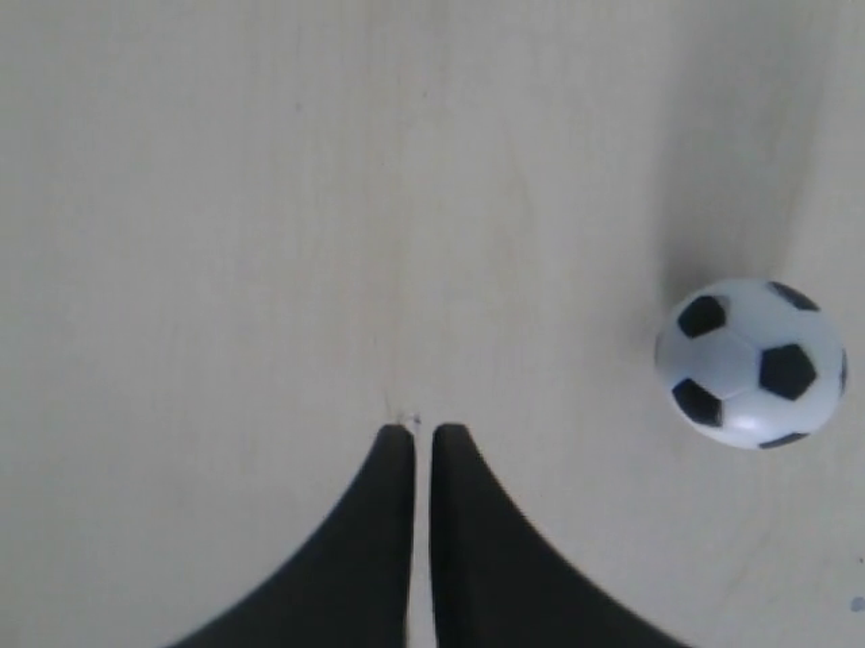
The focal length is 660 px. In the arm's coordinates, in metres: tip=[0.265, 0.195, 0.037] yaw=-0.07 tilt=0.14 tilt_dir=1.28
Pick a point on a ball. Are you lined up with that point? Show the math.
Ball: pixel (749, 354)
Going straight down, the gripper lands at: (420, 391)
Gap right in the picture ≈ 0.061 m
Gap up in the picture ≈ 0.021 m
Picture right, in the arm's axes = (cos(yaw), sin(yaw)) = (cos(-0.07), sin(-0.07)) = (0.998, -0.070)
Picture up, in the arm's axes = (-sin(yaw), cos(yaw)) = (0.070, 0.998)
Move = gap right × picture right + gap up × picture up = 0.061 × (0.998, -0.070) + 0.021 × (0.070, 0.998) = (0.062, 0.017) m
New position = tip + move = (0.265, 0.195) + (0.062, 0.017) = (0.327, 0.212) m
Length of the move = √(0.062² + 0.017²) = 0.064 m
Lined up (within 0.02 m)? 0.064 ≥ 0.02, so no
